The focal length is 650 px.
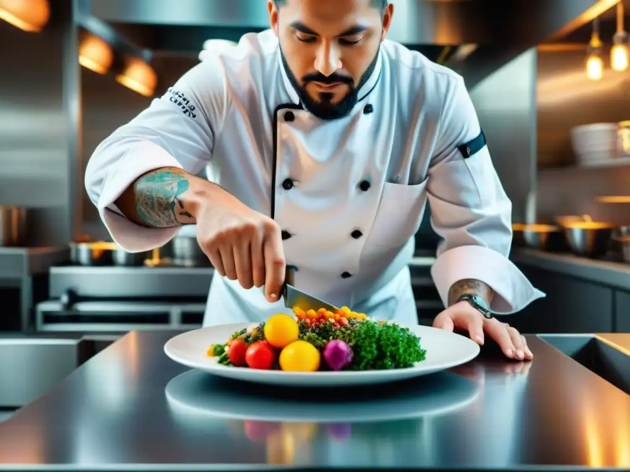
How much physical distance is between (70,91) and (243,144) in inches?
85.6

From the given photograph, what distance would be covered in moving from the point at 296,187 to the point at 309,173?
0.05m

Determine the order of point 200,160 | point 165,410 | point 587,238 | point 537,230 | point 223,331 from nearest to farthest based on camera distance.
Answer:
point 165,410 < point 223,331 < point 200,160 < point 587,238 < point 537,230

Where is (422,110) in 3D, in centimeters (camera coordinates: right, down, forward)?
(26, -30, 157)

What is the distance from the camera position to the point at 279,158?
1.56 m

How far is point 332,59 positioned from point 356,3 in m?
0.11

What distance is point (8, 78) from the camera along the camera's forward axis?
336 cm

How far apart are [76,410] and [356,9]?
34.0 inches

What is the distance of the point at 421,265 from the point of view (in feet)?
9.89

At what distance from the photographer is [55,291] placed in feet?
9.73

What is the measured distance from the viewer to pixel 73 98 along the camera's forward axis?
3406 mm

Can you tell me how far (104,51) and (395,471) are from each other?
3.29 metres

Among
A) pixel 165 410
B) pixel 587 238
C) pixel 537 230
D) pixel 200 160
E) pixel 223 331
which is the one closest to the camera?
pixel 165 410

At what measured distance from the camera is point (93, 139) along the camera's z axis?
3586mm

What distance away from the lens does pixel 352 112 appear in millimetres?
1538

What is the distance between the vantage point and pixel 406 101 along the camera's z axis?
158 cm

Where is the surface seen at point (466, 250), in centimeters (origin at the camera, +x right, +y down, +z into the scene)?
(36, 3, 154)

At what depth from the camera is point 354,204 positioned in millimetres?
1624

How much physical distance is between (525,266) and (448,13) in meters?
1.28

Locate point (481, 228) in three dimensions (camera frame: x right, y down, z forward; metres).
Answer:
(0.41, -0.02, 1.60)

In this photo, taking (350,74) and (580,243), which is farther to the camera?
(580,243)

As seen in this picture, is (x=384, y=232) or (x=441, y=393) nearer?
(x=441, y=393)
